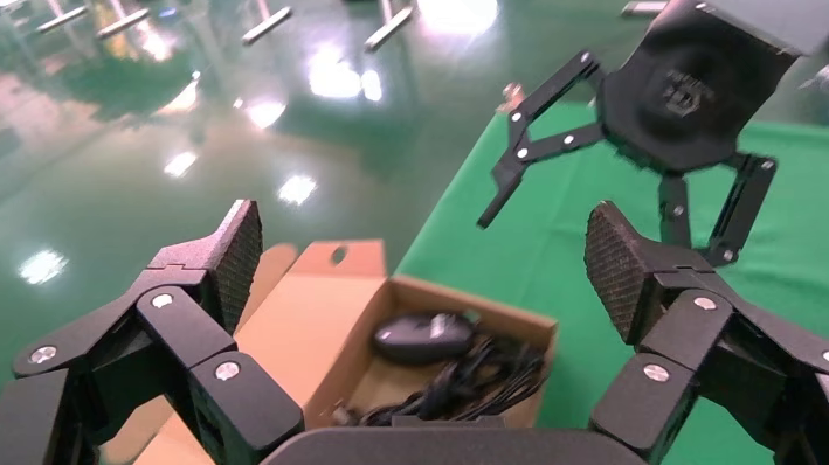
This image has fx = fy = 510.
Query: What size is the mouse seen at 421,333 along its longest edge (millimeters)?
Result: Roughly 105 mm at its longest.
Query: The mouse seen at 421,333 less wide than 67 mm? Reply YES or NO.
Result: YES
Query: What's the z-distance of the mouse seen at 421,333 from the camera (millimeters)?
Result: It's 518 mm away.
